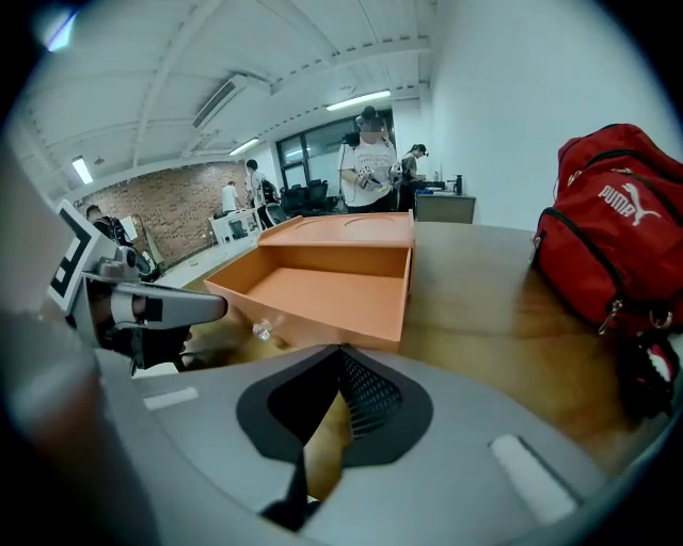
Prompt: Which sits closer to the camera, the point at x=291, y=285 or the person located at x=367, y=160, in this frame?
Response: point at x=291, y=285

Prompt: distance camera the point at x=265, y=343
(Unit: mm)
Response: 158

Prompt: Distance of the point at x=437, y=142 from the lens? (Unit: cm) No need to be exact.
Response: 193

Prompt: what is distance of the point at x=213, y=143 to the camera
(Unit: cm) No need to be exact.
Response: 265

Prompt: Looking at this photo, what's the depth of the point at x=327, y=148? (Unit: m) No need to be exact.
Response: 3.39

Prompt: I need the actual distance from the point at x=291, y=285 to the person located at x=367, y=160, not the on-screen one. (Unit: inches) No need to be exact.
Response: 48

